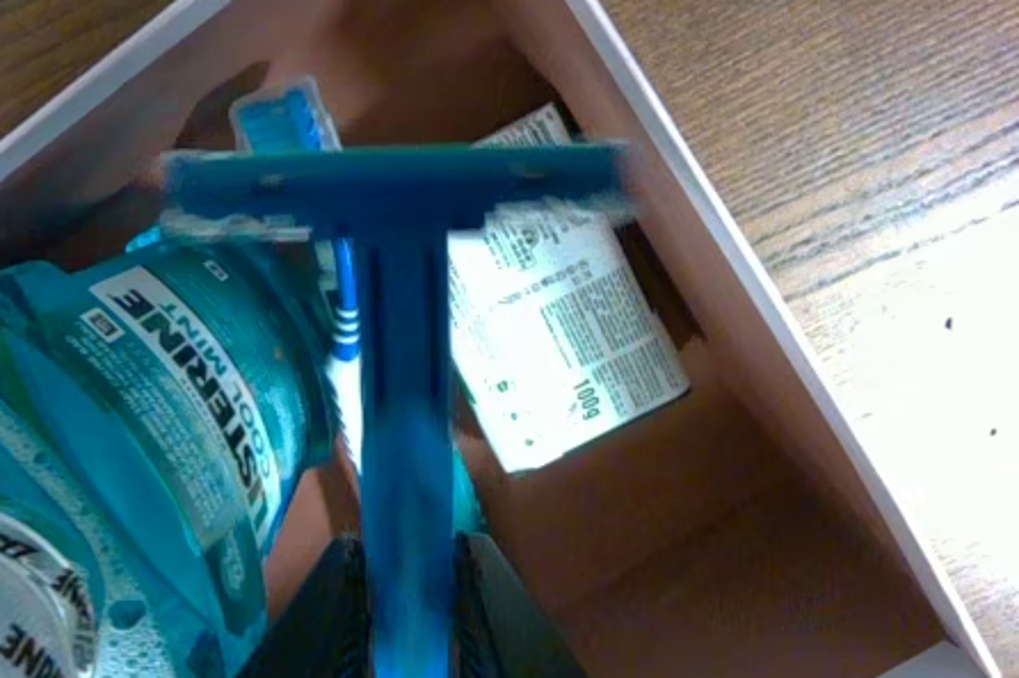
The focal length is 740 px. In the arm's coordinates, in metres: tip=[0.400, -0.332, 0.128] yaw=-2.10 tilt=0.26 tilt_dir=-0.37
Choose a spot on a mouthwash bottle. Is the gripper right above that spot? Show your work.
Mouthwash bottle: pixel (92, 400)
Where the gripper would land: (410, 573)
Offset right in the picture: about -0.045 m
Offset up in the picture: about 0.019 m
Picture right, in the arm's axes = (cos(yaw), sin(yaw)) = (cos(-2.10), sin(-2.10)) = (-0.505, -0.863)
Picture up, in the arm's axes = (-sin(yaw), cos(yaw)) = (0.863, -0.505)
Move = offset right * picture right + offset up * picture up = -0.045 * (-0.505, -0.863) + 0.019 * (0.863, -0.505) = (0.039, 0.029) m
New position = tip + move = (0.400, -0.332) + (0.039, 0.029) = (0.439, -0.303) m
Length of the move = sqrt(0.039^2 + 0.029^2) = 0.049 m
Lined up (within 0.02 m)? 0.049 >= 0.02, so no
